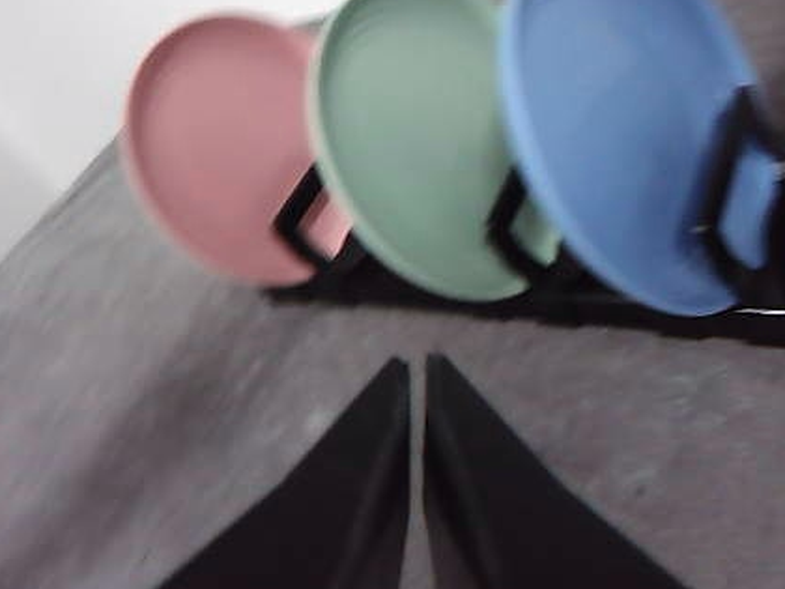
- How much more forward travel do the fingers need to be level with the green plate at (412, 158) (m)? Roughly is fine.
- 0.35 metres
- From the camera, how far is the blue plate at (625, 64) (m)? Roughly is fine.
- 0.44 metres
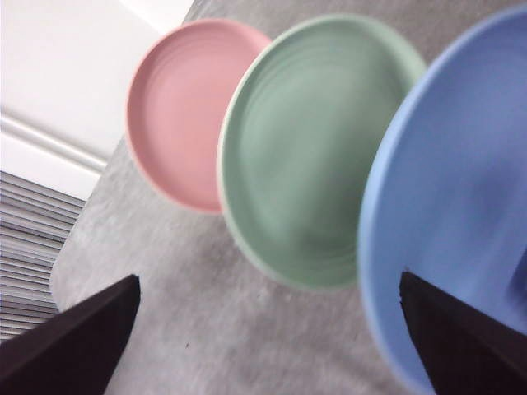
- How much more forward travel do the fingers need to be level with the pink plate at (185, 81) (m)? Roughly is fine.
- 0.31 metres
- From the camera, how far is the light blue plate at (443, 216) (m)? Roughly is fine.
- 0.19 metres
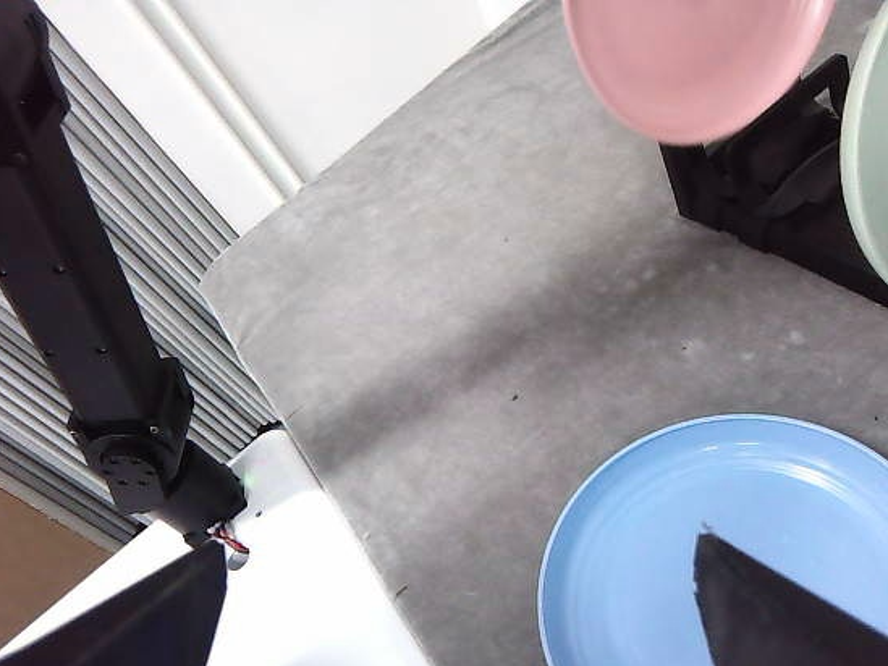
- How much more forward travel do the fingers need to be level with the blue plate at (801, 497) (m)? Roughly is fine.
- 0.23 metres
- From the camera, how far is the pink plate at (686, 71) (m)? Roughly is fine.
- 0.40 metres
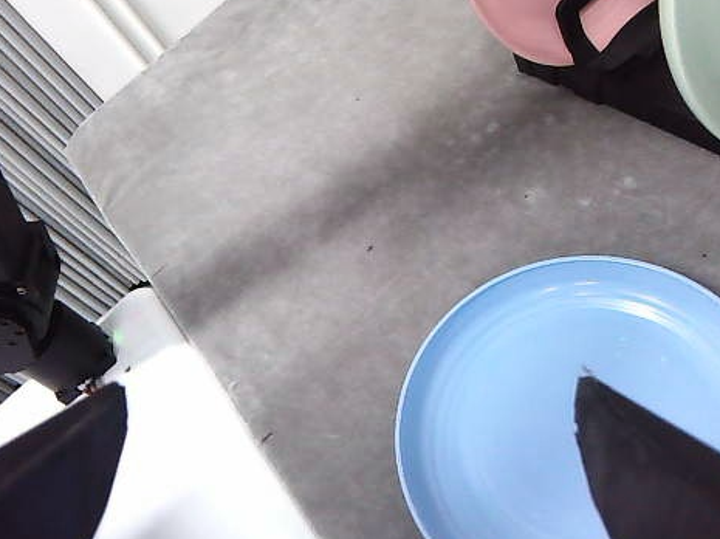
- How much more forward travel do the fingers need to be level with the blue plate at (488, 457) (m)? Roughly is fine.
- 0.21 metres
